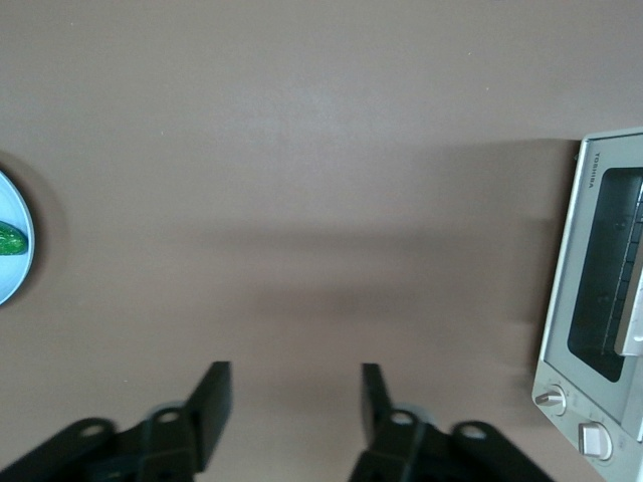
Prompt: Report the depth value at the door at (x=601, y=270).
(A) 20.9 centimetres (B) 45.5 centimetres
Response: B

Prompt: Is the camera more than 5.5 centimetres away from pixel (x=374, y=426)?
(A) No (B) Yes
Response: B

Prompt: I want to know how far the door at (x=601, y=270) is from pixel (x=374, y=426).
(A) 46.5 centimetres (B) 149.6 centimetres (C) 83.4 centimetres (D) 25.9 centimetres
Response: A

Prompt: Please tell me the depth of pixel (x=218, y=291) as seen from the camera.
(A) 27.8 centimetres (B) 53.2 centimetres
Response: B

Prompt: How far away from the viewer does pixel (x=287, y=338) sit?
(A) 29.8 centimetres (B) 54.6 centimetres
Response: B

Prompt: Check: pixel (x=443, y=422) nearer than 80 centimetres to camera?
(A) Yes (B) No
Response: A

